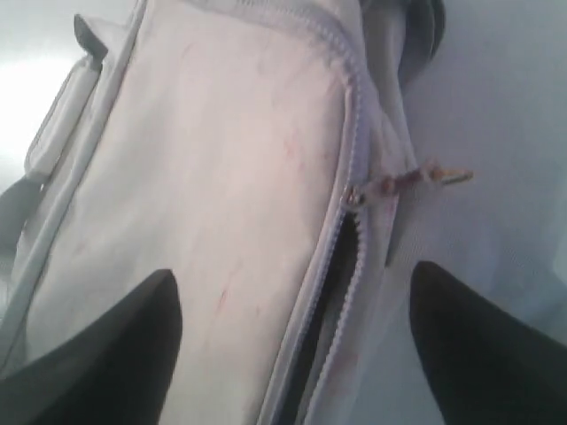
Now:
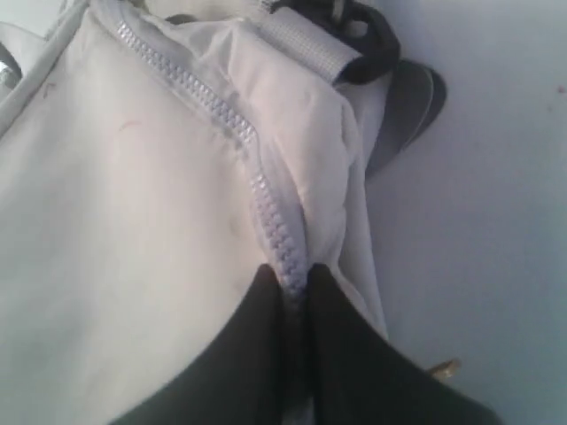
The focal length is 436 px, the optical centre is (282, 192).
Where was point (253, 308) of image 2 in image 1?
on the gripper
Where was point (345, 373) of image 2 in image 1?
on the gripper
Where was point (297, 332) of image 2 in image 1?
on the gripper
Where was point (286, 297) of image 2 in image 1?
on the gripper
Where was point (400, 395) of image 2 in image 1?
on the gripper
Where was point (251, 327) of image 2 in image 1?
on the gripper
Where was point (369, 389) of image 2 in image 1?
on the gripper
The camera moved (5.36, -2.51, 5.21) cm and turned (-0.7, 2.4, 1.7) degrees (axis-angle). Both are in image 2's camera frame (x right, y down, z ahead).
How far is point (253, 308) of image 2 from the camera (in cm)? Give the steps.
In image 1: it moves with the camera, so can't triangulate
Depth by eye ≈ 9.3 cm
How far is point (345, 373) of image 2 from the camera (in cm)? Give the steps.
In image 1: it moves with the camera, so can't triangulate
Depth by eye ≈ 6.9 cm
